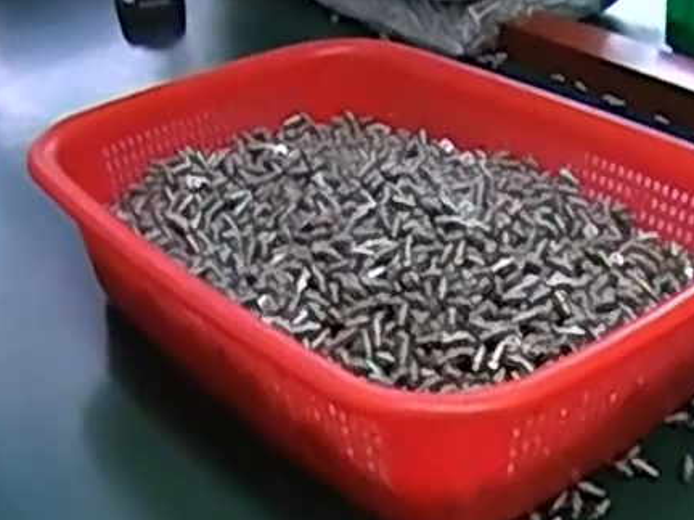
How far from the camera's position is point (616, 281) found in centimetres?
40.9

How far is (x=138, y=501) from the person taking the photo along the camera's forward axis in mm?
596

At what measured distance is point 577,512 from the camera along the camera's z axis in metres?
0.364

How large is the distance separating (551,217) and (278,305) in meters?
0.123

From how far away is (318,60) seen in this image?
565 millimetres

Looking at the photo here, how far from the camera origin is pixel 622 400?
0.360 metres

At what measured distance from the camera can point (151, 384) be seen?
0.543m

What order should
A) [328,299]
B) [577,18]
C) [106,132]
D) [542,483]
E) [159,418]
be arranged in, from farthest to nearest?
[577,18] > [159,418] > [106,132] > [328,299] > [542,483]

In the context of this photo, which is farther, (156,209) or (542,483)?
(156,209)

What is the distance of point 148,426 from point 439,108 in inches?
8.65

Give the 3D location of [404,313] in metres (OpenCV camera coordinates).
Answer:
(0.020, 0.019, 0.387)

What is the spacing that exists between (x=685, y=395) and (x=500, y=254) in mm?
84

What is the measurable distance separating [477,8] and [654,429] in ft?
1.343

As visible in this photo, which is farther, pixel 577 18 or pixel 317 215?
pixel 577 18

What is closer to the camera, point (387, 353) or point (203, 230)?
point (387, 353)

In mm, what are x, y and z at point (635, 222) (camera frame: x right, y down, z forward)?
(122, -16, 456)

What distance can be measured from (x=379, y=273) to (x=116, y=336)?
0.175m

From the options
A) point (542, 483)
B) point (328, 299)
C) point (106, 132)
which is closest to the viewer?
point (542, 483)

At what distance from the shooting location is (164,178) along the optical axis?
1.682 feet

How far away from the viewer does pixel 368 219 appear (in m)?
0.429

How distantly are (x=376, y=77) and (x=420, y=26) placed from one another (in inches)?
8.08

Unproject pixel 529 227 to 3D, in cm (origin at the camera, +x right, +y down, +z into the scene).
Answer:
(7.3, -1.3, 43.4)

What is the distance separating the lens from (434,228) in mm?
414
